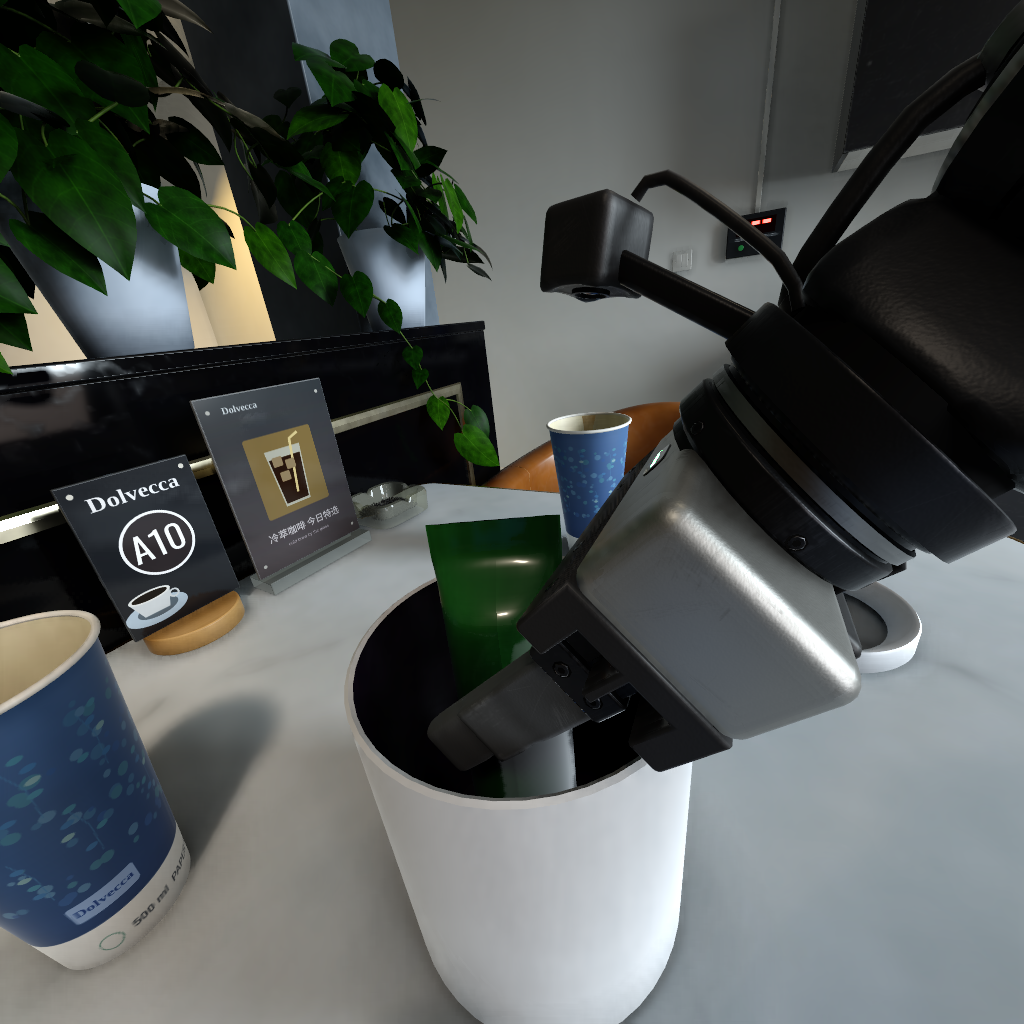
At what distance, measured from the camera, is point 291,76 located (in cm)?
81.6

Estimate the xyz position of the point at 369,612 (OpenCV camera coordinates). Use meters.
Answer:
(-0.149, 0.105, 0.459)

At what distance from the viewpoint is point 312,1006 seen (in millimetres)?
190

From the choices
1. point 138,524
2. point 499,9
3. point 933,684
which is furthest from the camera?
point 499,9

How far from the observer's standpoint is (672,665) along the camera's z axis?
8.5 cm

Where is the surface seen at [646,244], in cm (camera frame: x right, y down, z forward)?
(3.9, -7.7, 12.6)

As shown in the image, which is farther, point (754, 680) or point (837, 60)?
point (837, 60)

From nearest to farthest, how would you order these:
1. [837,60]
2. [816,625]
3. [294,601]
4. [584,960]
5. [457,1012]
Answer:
[816,625], [584,960], [457,1012], [294,601], [837,60]

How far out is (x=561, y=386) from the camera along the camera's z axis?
261.6cm

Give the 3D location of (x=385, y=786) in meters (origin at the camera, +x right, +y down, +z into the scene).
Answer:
(-0.038, 0.082, 0.130)

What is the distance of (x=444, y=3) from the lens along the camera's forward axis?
2.118 metres

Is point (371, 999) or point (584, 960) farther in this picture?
point (371, 999)

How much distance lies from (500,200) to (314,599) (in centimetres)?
257.9

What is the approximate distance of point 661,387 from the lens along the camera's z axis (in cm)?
236.3

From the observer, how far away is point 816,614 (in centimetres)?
7.9

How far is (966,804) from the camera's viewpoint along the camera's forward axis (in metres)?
0.235

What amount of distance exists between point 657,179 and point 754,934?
29.7 centimetres

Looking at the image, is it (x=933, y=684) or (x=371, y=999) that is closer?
(x=371, y=999)

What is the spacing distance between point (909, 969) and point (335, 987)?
245mm

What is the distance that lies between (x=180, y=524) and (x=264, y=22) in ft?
3.221

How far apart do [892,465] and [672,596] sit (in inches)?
1.70

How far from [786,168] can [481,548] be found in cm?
245.5

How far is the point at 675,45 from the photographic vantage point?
5.941 feet
